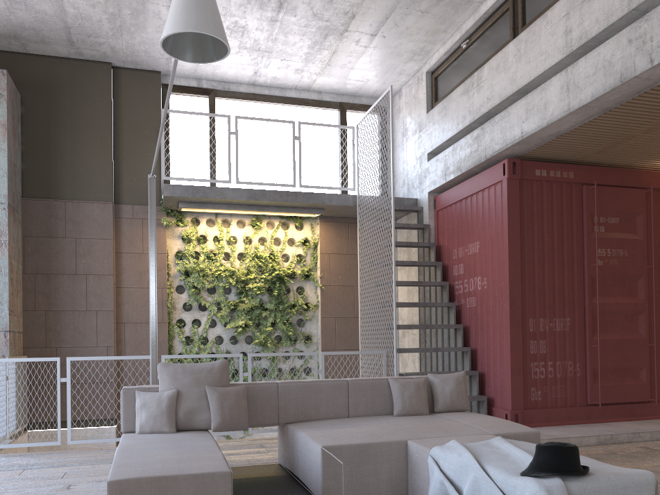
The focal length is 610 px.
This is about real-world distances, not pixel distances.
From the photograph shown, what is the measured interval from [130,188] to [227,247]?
1.60 meters

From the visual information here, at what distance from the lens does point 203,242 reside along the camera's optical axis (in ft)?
30.4

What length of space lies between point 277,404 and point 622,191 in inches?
203

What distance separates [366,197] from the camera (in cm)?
849

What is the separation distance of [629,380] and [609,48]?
154 inches

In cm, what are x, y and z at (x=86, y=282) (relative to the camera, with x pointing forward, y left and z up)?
(850, 338, -50)

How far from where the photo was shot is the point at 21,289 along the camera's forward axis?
8235 millimetres

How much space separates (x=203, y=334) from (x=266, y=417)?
4.34 m

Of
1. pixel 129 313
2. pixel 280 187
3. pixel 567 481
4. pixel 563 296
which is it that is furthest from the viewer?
pixel 280 187

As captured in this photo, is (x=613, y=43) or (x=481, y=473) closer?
(x=481, y=473)

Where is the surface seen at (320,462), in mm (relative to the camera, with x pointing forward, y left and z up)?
(3876, 66, -1411)

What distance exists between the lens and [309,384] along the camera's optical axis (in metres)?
5.07

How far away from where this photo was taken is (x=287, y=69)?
30.7 ft

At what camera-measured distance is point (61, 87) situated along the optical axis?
29.0ft

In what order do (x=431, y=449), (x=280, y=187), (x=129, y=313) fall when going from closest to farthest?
(x=431, y=449) < (x=129, y=313) < (x=280, y=187)

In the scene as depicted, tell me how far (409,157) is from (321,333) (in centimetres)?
303

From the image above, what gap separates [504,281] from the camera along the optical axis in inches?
277

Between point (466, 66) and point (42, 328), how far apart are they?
6603 millimetres

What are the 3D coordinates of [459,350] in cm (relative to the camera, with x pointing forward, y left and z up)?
(748, -161, -128)

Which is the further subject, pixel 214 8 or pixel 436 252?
pixel 436 252

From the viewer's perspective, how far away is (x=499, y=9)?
7.50m

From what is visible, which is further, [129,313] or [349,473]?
[129,313]

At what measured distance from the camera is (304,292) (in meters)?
9.59
